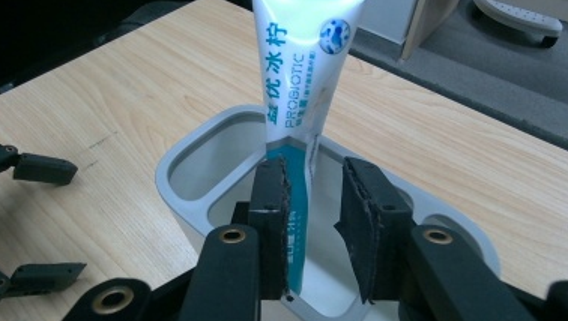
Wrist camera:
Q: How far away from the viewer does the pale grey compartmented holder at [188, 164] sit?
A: 17.3 cm
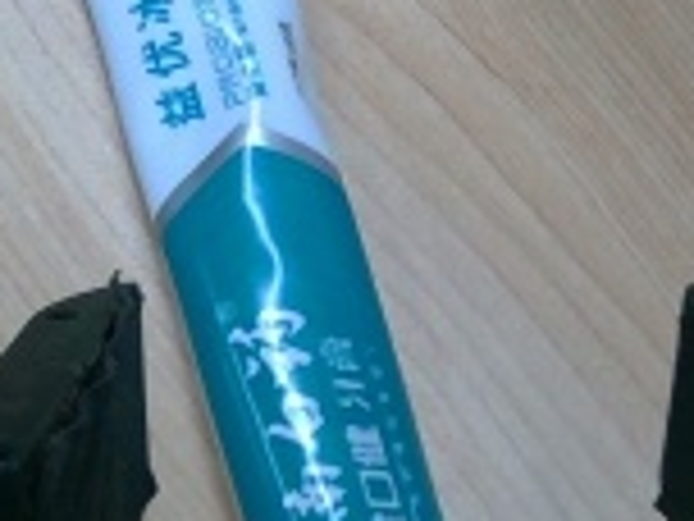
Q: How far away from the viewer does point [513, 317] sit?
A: 19.4 cm
